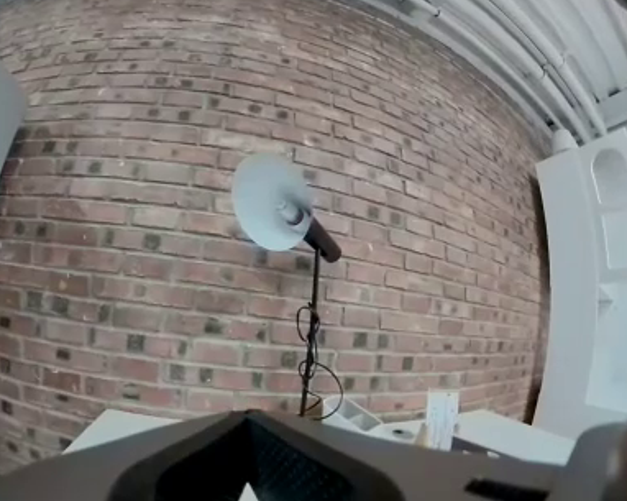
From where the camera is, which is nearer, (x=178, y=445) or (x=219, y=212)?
(x=178, y=445)

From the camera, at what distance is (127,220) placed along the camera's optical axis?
0.457 meters

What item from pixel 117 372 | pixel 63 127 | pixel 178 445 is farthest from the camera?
pixel 63 127

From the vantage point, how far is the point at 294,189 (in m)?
0.381

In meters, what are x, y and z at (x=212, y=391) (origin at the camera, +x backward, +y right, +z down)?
(-0.462, -0.214, 0.317)

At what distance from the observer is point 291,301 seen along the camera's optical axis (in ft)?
1.904

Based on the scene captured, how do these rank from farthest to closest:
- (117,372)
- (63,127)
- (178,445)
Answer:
(63,127) → (117,372) → (178,445)

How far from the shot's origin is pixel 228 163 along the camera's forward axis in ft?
1.916

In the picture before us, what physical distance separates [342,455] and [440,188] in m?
0.976

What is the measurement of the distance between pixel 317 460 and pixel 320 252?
492mm

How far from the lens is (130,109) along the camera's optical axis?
0.506 m

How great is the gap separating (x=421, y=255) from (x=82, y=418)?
1.020 metres

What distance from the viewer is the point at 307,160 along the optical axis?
2.219ft

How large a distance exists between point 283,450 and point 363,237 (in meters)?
0.655

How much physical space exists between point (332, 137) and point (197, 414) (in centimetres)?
82.0

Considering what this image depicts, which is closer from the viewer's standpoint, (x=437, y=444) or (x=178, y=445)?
(x=178, y=445)

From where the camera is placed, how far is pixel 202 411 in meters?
0.442

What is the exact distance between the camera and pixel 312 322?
503 mm

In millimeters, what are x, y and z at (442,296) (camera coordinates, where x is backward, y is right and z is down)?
(-794, 422, 136)

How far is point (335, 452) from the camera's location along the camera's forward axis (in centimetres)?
6.2

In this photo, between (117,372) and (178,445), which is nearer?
(178,445)

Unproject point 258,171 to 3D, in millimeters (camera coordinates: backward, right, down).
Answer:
(-373, -80, -123)

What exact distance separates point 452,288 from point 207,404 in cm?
82.0
